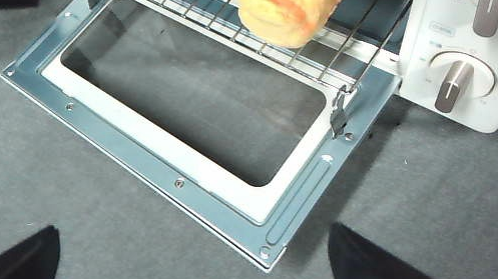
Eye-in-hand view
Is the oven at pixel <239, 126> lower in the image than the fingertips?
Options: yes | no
no
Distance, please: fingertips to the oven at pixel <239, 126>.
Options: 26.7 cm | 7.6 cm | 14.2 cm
26.7 cm
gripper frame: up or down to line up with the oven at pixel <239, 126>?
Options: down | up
down
